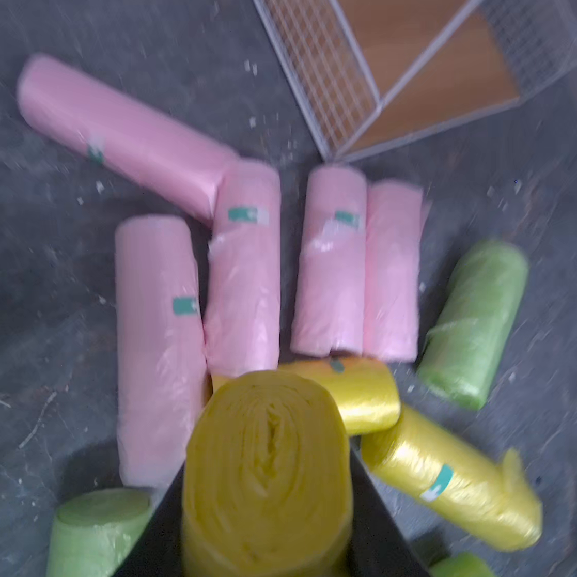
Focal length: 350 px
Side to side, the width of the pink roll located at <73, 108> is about 4cm.
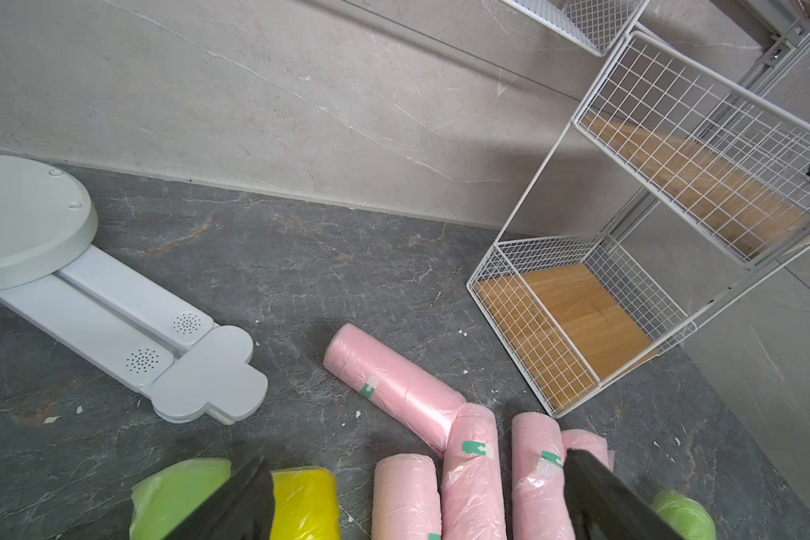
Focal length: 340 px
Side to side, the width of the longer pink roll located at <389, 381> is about 5cm.
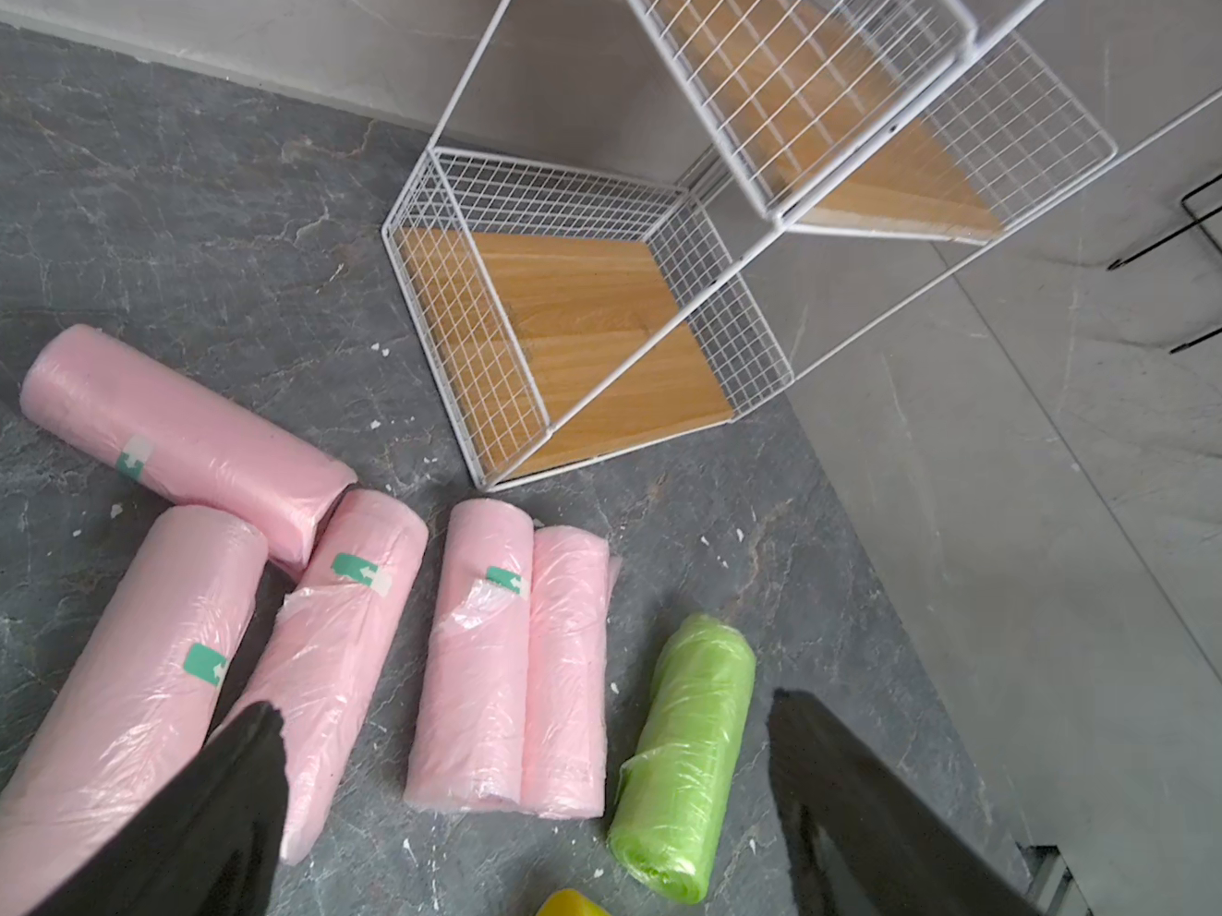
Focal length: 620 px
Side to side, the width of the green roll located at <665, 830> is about 5cm.
